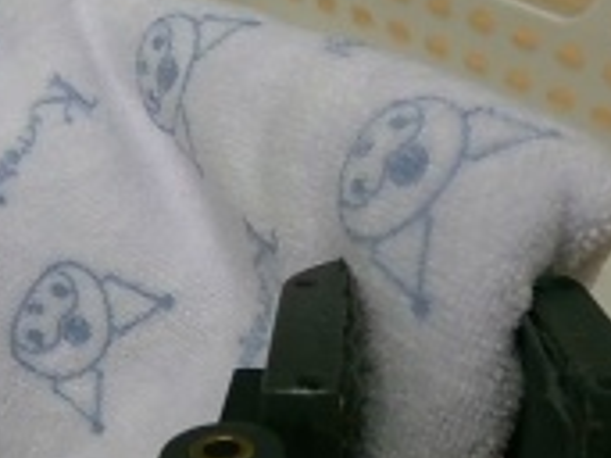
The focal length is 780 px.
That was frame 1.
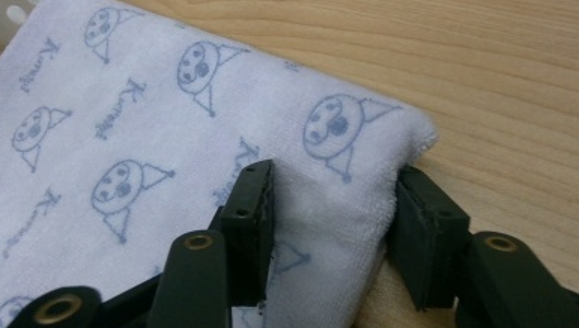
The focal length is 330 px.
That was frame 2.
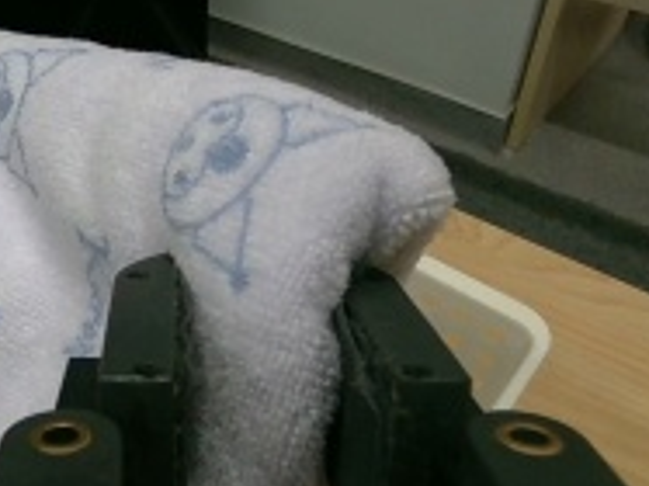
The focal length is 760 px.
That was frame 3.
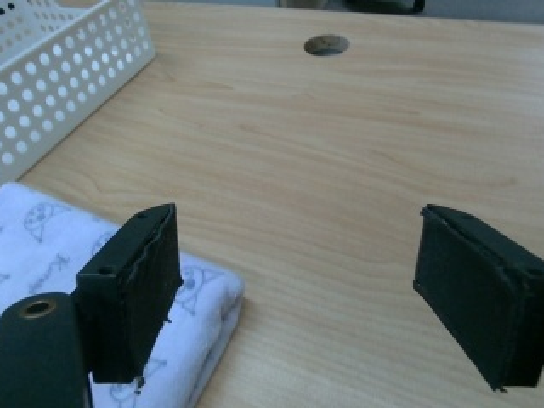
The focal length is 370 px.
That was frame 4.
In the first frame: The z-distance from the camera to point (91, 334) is 0.121 m.
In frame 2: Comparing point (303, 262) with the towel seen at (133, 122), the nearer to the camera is point (303, 262).
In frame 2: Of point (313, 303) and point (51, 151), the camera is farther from point (51, 151).
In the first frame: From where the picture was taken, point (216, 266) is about 0.120 m away.
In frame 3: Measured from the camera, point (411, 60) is 1.515 m away.
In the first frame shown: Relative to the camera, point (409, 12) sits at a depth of 0.250 m.
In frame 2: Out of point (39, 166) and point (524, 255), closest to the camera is point (524, 255).
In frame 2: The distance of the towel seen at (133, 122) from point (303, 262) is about 0.082 m.
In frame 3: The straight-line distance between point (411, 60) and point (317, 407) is 1.481 m.
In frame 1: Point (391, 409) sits 0.091 m from the camera.
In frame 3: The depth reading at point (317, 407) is 0.089 m.
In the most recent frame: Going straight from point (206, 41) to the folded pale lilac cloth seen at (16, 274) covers 0.336 m.
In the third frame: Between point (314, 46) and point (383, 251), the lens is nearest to point (383, 251).
